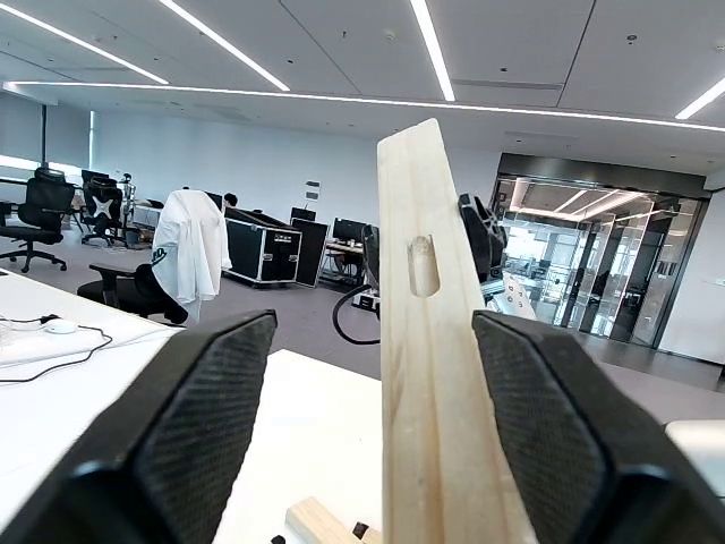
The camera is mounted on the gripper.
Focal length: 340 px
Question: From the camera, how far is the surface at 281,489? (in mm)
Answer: The depth is 466 millimeters.

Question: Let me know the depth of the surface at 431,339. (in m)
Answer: It's about 0.114 meters away.

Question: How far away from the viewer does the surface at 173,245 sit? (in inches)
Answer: 72.2 inches from the camera.

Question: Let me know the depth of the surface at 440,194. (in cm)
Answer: Maybe 15.2 centimeters.

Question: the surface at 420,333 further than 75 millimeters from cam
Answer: Yes.

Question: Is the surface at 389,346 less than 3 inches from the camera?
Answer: No.

